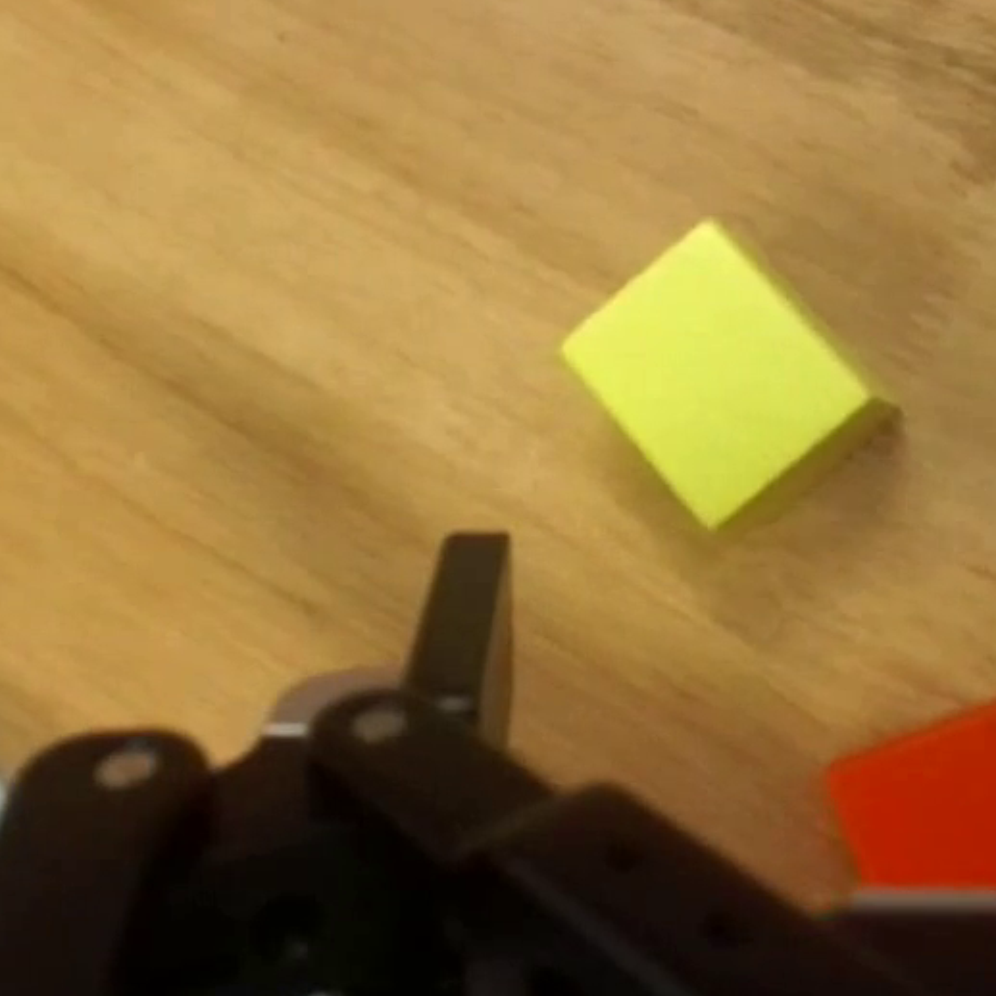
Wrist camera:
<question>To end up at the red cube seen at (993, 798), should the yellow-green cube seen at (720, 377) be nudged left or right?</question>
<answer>right</answer>
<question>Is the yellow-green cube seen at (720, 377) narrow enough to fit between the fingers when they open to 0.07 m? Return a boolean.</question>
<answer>true</answer>
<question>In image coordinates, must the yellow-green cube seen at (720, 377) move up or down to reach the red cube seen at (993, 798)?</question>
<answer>down</answer>
